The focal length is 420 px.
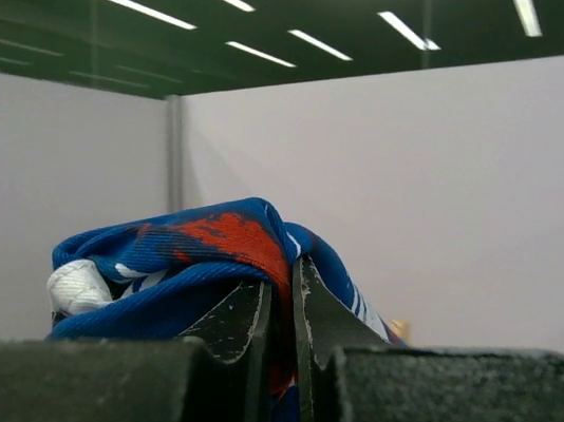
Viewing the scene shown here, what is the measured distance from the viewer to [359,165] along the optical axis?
706mm

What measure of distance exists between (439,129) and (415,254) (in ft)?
0.67

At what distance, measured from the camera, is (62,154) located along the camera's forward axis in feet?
2.60

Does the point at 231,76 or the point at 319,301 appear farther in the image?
the point at 231,76

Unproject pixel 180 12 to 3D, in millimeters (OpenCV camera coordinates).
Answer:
(-582, -1138, 2353)

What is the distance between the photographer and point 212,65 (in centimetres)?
257.6

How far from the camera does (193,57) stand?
100.79 inches

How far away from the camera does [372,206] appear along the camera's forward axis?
27.53 inches

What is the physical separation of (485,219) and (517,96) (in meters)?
0.18

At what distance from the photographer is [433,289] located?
65.2 centimetres

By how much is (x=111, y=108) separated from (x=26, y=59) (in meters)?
1.79

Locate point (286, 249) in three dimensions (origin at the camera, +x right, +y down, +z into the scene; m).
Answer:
(0.002, 0.012, 0.135)

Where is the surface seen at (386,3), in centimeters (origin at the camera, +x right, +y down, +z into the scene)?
(47.8, -95.3, 185.9)

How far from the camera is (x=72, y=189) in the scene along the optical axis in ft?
2.66

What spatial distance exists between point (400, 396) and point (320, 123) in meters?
0.73

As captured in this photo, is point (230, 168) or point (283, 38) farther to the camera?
point (283, 38)

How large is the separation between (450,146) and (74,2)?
2.40 metres

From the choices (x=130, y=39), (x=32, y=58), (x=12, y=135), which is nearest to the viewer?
(x=12, y=135)

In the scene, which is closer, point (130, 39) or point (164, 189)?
point (164, 189)

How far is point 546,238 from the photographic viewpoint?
0.56m

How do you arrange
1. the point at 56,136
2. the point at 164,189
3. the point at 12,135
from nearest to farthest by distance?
the point at 12,135
the point at 56,136
the point at 164,189

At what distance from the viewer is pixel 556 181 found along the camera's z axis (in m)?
0.55

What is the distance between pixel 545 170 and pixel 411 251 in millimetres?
227
